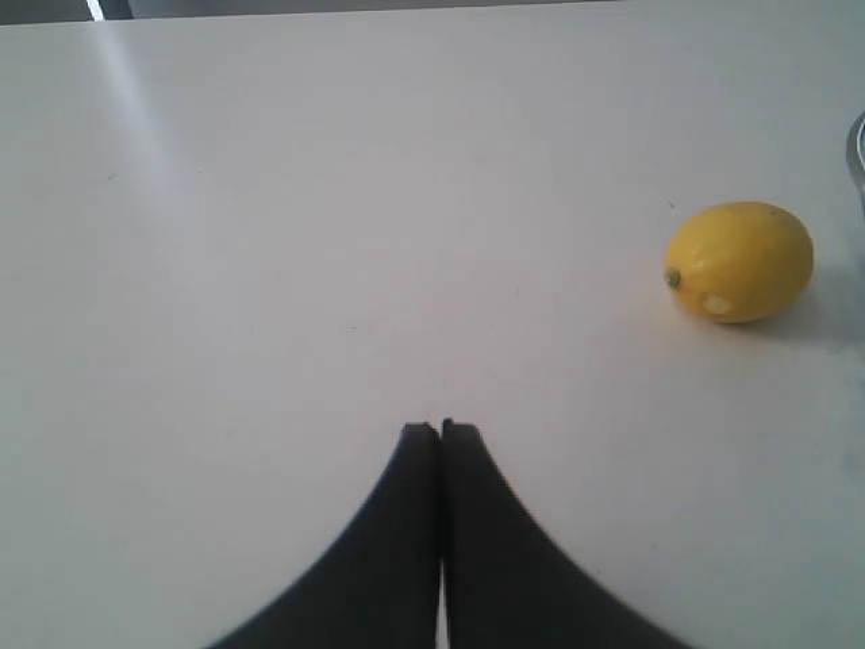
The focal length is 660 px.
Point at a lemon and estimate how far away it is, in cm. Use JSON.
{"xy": [739, 257], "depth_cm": 28.7}
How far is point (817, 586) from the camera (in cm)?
22.8
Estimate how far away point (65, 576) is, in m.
0.24
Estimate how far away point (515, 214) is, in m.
0.40
